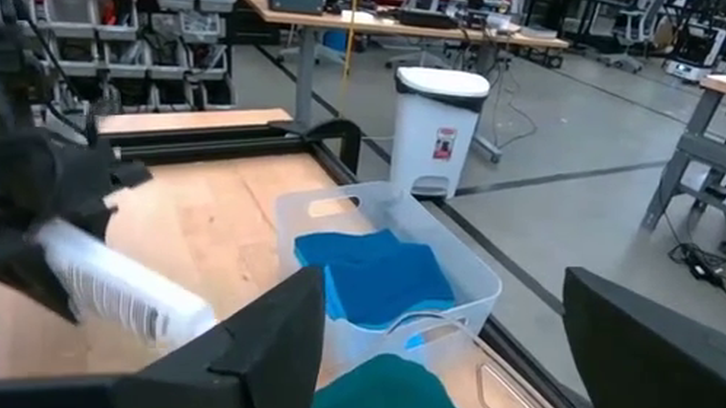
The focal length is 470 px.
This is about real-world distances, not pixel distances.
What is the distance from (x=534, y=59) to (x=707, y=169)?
3.48m

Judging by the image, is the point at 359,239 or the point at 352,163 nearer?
the point at 359,239

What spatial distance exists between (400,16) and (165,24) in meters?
1.16

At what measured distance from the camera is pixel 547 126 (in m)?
3.78

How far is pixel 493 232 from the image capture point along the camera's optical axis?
2258 mm

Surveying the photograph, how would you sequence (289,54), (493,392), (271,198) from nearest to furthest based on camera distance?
(493,392) < (271,198) < (289,54)

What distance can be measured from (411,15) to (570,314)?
8.967 feet

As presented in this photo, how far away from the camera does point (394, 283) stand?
0.41 metres

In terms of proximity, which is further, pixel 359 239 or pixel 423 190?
pixel 423 190

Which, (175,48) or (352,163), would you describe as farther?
(175,48)

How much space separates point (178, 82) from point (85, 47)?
1.245ft

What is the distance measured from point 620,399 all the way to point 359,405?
0.596 feet

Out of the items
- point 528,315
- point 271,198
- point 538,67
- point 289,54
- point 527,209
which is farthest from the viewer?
point 538,67

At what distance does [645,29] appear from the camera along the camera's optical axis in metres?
5.40

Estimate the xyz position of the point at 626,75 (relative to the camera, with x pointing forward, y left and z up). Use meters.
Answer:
(5.589, -3.271, 1.607)

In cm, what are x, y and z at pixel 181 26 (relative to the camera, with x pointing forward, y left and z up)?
(214.1, 79.1, 77.8)

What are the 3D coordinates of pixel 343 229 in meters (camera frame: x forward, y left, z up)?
(0.507, 0.020, -0.027)

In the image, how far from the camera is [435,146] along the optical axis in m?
2.28

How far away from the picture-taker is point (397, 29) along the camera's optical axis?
2390mm

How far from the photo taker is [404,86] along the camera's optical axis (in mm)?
2190

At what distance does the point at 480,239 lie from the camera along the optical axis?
7.140ft

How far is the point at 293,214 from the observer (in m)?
0.47

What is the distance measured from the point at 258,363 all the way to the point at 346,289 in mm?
333
